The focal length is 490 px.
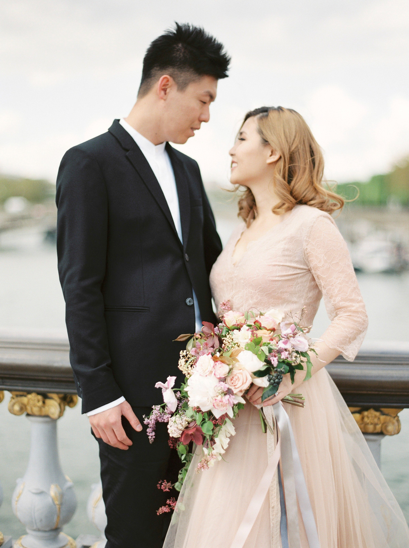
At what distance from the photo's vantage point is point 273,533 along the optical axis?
4.45 feet

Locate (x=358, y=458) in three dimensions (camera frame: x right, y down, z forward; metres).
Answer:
(0.49, 0.59, 1.55)

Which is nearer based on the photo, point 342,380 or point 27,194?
point 342,380

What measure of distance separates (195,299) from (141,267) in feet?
0.75

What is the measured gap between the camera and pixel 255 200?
1920 millimetres

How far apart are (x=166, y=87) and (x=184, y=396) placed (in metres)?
1.07

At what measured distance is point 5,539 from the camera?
183 cm

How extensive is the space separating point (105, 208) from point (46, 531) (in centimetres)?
118

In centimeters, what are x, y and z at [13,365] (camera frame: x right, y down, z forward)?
(-65, 31, 166)

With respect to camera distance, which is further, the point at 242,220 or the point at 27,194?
the point at 27,194

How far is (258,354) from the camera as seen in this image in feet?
4.11

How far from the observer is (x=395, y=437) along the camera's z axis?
192 cm

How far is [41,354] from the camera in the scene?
1.67 metres

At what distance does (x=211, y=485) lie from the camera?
56.3 inches

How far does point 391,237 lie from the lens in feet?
53.1

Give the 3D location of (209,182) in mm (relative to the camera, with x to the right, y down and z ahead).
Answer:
(32, -587, 3104)

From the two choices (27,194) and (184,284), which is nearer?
(184,284)

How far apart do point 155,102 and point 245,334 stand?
934 millimetres

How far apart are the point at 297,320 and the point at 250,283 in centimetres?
20

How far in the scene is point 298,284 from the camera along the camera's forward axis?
1.57 metres

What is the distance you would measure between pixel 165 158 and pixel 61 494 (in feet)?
4.18

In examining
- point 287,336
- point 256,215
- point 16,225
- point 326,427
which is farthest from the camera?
point 16,225

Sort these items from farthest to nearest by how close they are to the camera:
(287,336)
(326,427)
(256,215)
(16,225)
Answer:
(16,225)
(256,215)
(326,427)
(287,336)
